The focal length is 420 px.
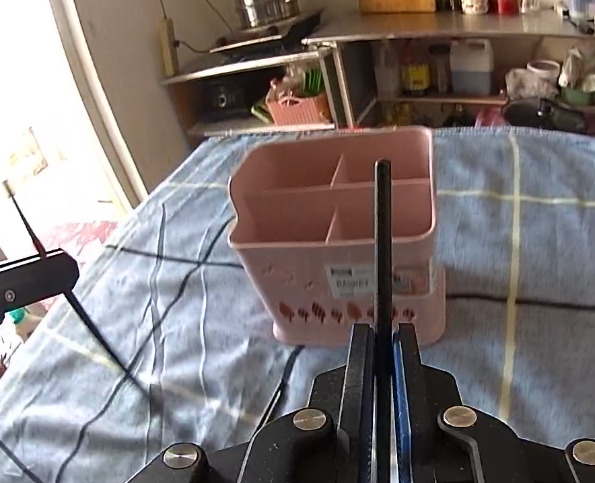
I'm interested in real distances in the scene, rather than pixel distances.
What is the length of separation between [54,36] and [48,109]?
233.4 cm

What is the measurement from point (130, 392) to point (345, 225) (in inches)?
10.07

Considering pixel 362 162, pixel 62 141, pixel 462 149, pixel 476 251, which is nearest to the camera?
pixel 362 162

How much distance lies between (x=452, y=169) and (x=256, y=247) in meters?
0.31

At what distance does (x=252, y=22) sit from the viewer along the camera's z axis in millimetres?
1397

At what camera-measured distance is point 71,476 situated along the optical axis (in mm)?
292

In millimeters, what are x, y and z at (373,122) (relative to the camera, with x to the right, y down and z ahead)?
(293, -475, 1588)

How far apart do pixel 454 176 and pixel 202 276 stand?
1.049 feet

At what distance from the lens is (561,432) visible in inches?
8.38

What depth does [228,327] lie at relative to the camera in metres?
0.38

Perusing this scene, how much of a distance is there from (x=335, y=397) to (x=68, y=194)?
3.28m

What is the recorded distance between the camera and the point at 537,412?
0.23 metres

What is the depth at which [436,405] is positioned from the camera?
8.3 cm

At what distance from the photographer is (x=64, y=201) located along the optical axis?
8.958ft

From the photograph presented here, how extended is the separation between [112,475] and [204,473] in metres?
0.30

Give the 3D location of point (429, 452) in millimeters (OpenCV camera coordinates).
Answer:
(24, 41, 69)

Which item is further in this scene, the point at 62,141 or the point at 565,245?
the point at 62,141

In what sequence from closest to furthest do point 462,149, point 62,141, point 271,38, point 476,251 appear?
1. point 476,251
2. point 462,149
3. point 271,38
4. point 62,141

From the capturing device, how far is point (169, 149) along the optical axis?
65.98 inches

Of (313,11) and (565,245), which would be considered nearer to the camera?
(565,245)

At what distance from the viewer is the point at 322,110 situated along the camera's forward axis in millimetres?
1384

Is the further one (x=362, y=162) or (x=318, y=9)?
(x=318, y=9)

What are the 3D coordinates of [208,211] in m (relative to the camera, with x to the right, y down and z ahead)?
(-0.123, -0.040, 0.566)
